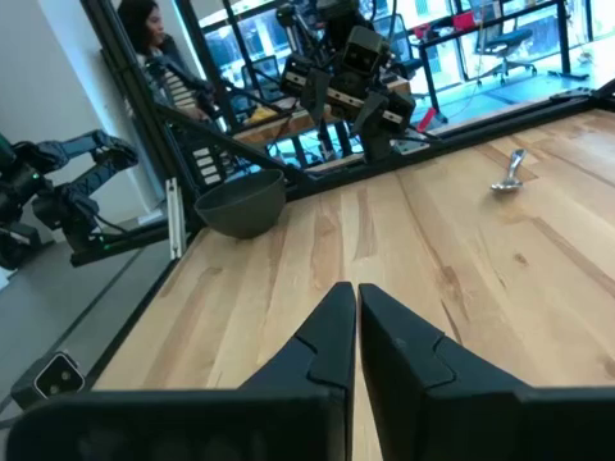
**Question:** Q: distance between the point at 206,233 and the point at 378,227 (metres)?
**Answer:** The distance from the point at 206,233 to the point at 378,227 is 0.356 m.

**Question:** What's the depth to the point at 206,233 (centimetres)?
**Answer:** The distance from the camera to the point at 206,233 is 77.9 cm.

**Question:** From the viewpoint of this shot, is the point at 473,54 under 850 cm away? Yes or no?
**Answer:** Yes

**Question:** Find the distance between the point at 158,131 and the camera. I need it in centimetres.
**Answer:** The distance from the camera to the point at 158,131 is 73.6 cm.

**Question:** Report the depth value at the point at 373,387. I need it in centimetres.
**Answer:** The point at 373,387 lies at roughly 8.9 cm from the camera.

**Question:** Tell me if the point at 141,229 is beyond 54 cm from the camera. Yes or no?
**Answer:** Yes

